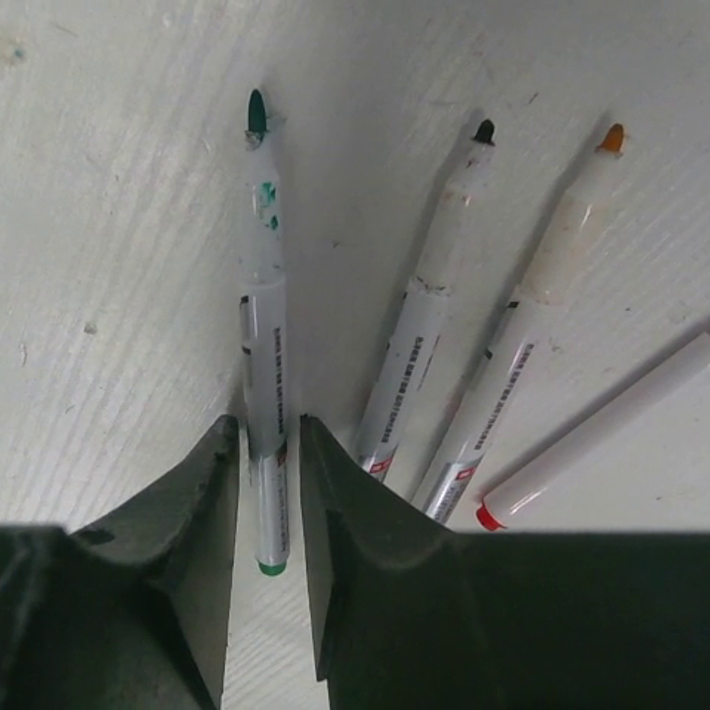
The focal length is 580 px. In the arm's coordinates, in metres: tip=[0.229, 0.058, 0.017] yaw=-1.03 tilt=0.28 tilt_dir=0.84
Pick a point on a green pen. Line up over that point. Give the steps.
Green pen: pixel (262, 252)
Where the gripper would land: (270, 427)
Gap right in the image ≈ -0.002 m
Gap up in the image ≈ 0.050 m
Image right, in the arm's axes = (cos(yaw), sin(yaw)) = (cos(-1.03), sin(-1.03)) = (0.515, -0.857)
Image up, in the arm's axes = (-sin(yaw), cos(yaw)) = (0.857, 0.515)
Move = gap right × image right + gap up × image up = -0.002 × (0.515, -0.857) + 0.050 × (0.857, 0.515) = (0.042, 0.027) m
Goal = tip + move = (0.229, 0.058) + (0.042, 0.027) = (0.271, 0.085) m
Length of the move = √(0.042² + 0.027²) = 0.050 m
Lined up already (within 0.02 m)? 0.050 ≥ 0.02, so no
